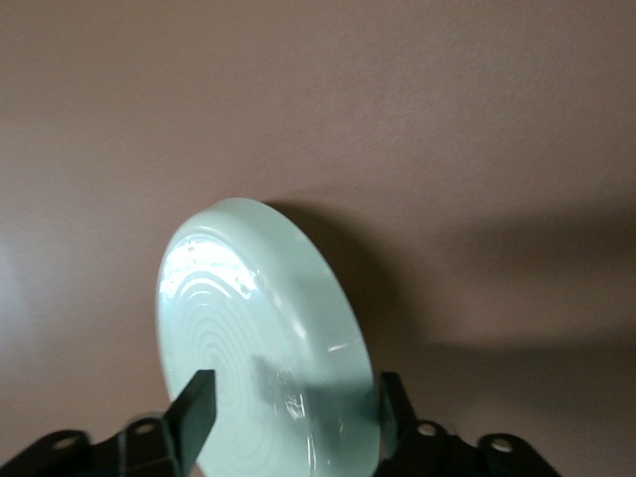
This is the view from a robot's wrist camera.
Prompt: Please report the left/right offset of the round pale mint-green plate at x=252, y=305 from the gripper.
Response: Left: 1.8 cm.

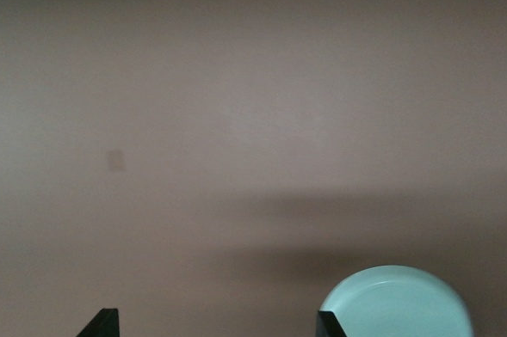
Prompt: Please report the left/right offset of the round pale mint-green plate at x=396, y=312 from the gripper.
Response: Right: 19.2 cm.

